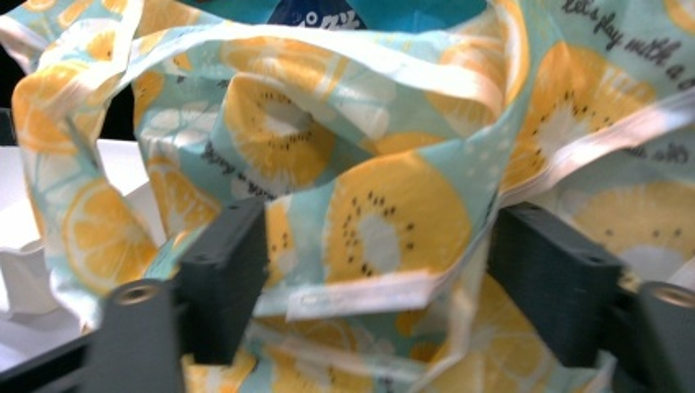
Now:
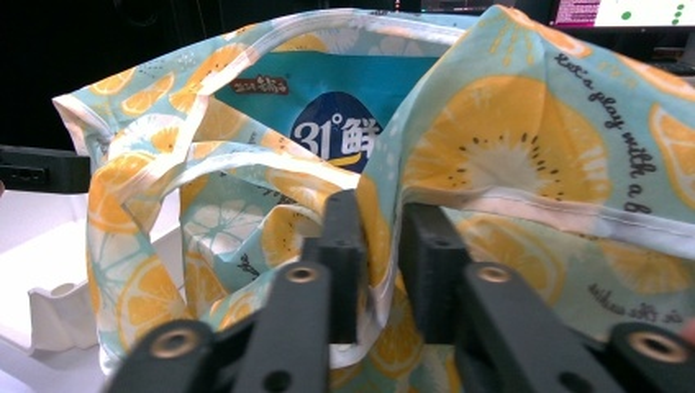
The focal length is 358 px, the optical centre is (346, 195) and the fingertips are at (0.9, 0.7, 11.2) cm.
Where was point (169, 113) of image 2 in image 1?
[103, 16]
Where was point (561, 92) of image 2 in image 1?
out of view
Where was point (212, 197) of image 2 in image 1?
[169, 102]
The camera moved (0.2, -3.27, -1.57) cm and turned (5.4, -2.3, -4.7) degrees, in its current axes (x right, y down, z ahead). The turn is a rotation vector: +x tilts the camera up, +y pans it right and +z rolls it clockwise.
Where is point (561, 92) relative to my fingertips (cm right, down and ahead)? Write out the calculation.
Match in image 1: out of view, so can't triangulate
Depth by eye ≈ 8.7 cm
Right of the camera = (x - centre x) × depth / focal length = (561 - 346) × 8.7 / 358 = 5.2 cm
Down from the camera = (y - centre y) × depth / focal length = (92 - 195) × 8.7 / 358 = -2.5 cm
From the fingertips = (right, down, depth) - fingertips = (5.2, -2.5, 8.7) - (0.9, 0.7, 11.2) = (4.3, -3.2, -2.5) cm
Would the fingertips close on that exact spot? no
